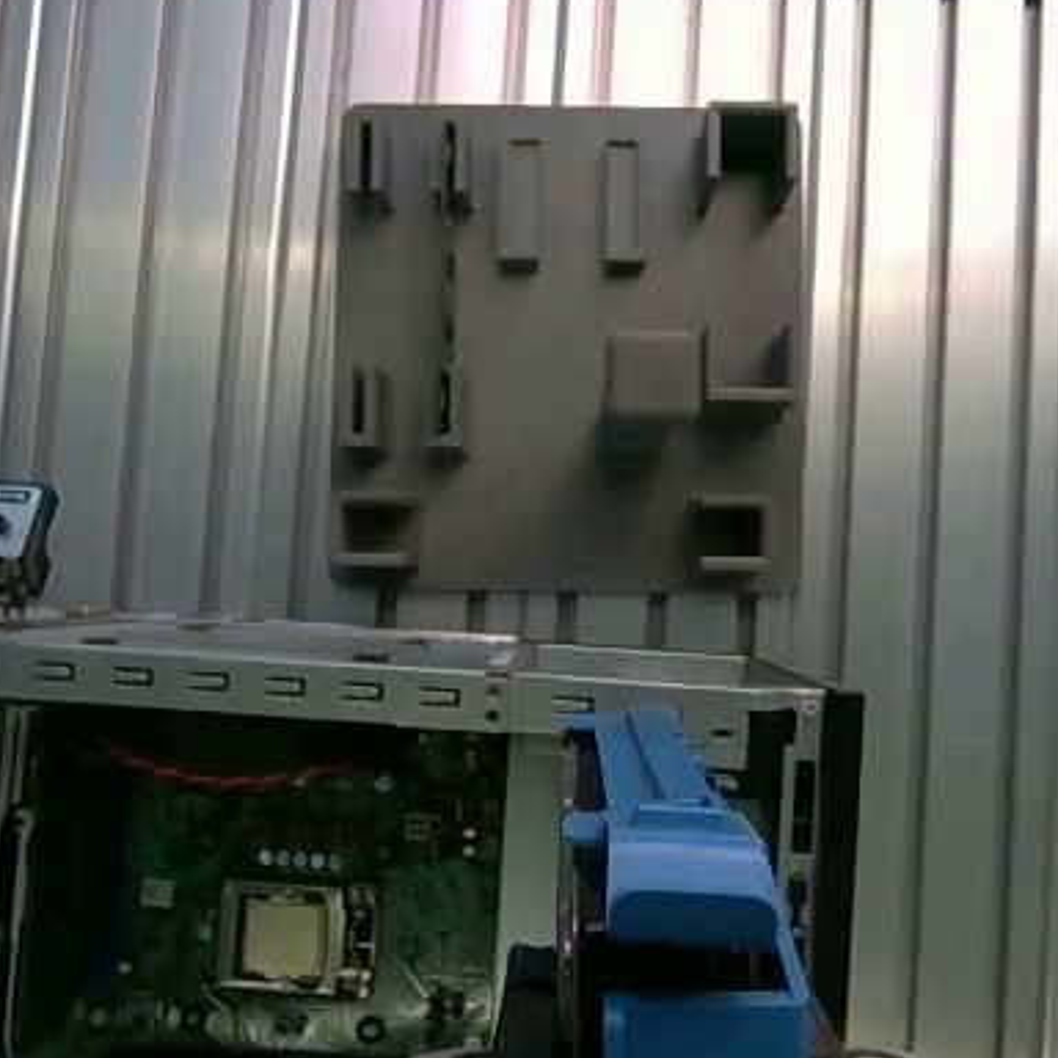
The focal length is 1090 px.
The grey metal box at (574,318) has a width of 0.202 m.
